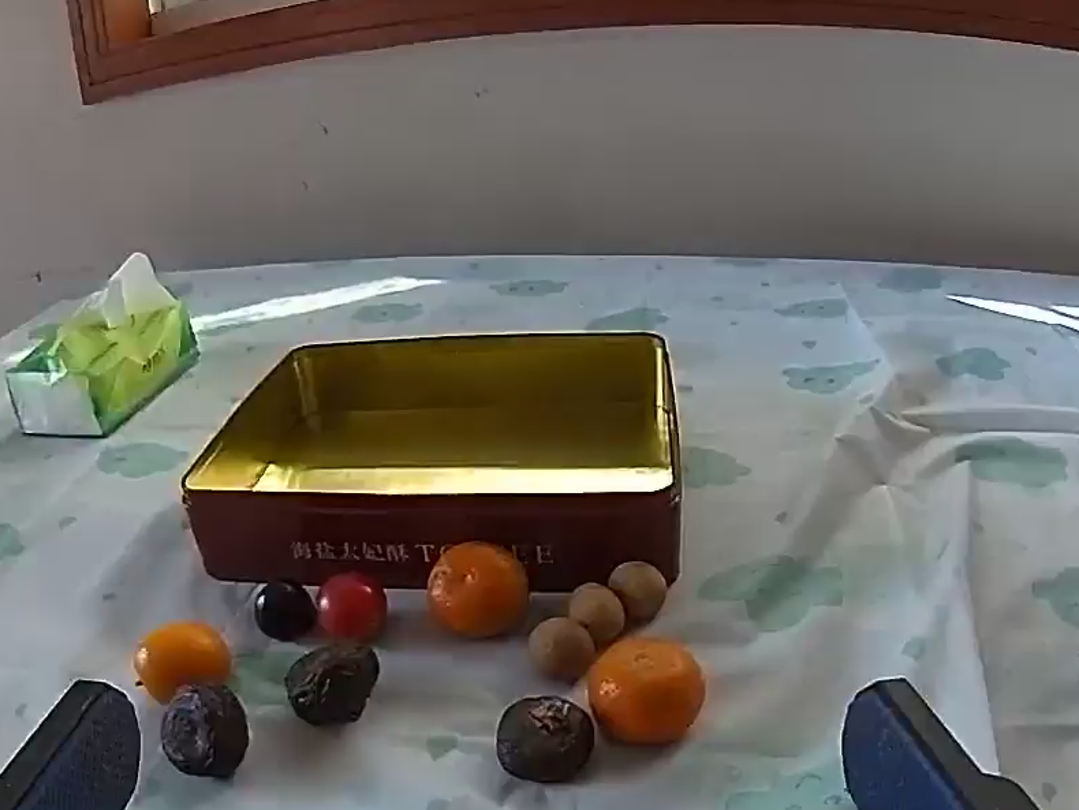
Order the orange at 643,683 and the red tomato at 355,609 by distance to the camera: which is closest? orange
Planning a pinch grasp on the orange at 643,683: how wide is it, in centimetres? 4.2
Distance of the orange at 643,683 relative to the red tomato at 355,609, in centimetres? 12.7
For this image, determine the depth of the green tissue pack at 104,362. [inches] 21.8
